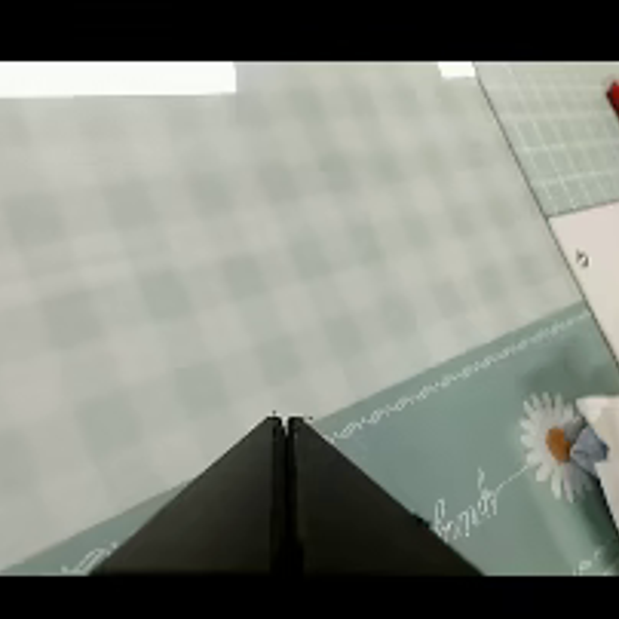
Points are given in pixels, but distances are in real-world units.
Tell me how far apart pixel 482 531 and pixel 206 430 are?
0.932 feet

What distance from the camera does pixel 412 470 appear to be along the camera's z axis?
638 millimetres

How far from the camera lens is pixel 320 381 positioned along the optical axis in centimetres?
61.5

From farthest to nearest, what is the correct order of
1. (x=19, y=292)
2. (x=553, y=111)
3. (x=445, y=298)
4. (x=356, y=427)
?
(x=553, y=111), (x=445, y=298), (x=356, y=427), (x=19, y=292)

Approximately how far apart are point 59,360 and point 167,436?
9.1cm

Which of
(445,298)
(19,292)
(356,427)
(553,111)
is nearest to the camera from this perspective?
(19,292)

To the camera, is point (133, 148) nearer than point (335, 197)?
Yes

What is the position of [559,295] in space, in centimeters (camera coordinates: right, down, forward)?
(29.1, -1.6, 86.4)

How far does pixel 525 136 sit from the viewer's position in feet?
3.10

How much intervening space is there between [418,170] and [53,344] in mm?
449

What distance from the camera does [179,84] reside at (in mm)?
636

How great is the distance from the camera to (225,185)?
62.7cm

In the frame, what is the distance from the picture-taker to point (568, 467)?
2.500 feet

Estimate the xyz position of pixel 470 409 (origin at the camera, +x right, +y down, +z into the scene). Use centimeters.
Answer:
(15.5, 9.6, 70.9)

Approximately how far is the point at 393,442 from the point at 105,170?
1.075 feet

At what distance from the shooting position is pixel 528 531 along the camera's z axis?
694mm

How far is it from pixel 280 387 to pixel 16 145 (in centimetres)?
26.7

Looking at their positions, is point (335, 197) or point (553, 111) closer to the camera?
point (335, 197)

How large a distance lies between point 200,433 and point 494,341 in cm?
36.2

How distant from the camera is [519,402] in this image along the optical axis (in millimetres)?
755

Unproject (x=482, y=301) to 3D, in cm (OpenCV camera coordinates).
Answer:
(18.2, -0.8, 77.7)

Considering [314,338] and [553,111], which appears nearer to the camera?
[314,338]

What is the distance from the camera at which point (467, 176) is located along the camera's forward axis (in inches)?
33.10
